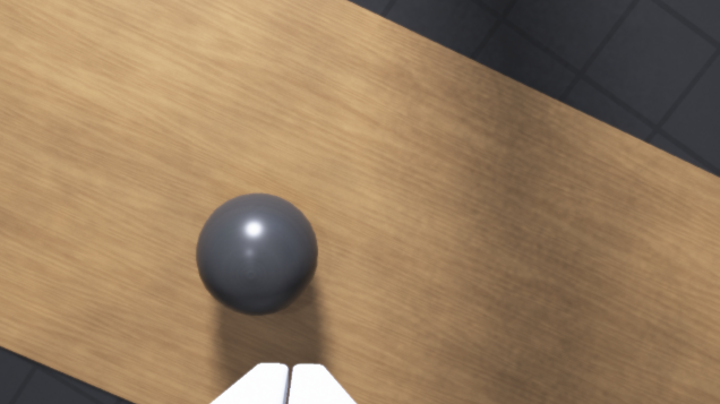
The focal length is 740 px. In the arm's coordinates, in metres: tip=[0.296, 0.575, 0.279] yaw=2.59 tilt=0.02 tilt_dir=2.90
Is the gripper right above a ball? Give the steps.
Ball: at (257, 254)
Where the gripper would land: (314, 139)
Error right in the image ≈ -0.027 m
Error up in the image ≈ -0.046 m
Image right, in the arm's axes = (cos(yaw), sin(yaw)) = (cos(2.59), sin(2.59)) = (-0.852, 0.524)
Image up, in the arm's axes = (-sin(yaw), cos(yaw)) = (-0.524, -0.852)
Move = error right · image right + error up · image up = -0.027 · (-0.852, 0.524) + (-0.046) · (-0.524, -0.852) = (0.047, 0.025) m
Goal = tip + move = (0.296, 0.575) + (0.047, 0.025) = (0.343, 0.600) m
Length of the move = √(0.047² + 0.025²) = 0.053 m
Lined up (within 0.02 m)? 0.053 ≥ 0.02, so no
